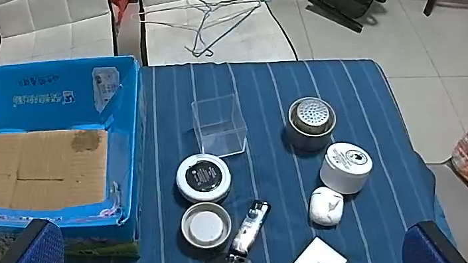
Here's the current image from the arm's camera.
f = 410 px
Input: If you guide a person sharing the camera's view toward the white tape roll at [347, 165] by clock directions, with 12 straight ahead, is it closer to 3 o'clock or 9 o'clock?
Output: 3 o'clock
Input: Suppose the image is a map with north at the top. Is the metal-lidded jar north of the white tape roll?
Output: yes
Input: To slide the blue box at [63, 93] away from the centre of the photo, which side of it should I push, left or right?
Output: right
